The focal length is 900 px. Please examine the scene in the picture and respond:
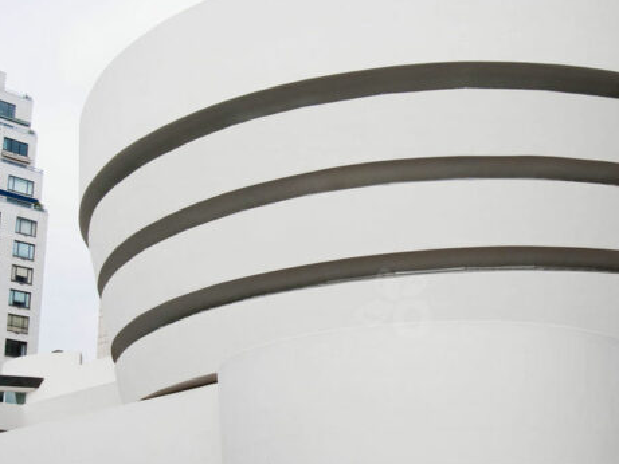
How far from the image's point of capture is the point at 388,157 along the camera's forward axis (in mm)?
32998

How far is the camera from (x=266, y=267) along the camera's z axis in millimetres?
34584

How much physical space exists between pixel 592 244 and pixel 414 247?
665 centimetres

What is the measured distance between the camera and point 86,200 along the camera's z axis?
4587 cm

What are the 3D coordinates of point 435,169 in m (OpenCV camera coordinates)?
(4.77, -2.33, 33.64)

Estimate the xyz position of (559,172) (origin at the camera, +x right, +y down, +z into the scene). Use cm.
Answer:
(958, -230, 3391)

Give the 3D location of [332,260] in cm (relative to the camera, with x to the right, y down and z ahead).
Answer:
(88, 108, 3330)

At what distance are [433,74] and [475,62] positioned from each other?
1.82m

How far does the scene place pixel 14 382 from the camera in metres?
58.0

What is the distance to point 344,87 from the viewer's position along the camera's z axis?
35067 millimetres

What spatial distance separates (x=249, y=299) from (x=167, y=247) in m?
4.81

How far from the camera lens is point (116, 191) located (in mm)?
41930

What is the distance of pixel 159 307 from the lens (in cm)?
3933

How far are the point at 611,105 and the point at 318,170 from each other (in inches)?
446

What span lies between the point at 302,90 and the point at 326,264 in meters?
6.92

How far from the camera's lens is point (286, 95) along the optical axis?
3570cm

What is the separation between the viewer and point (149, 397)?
4209cm
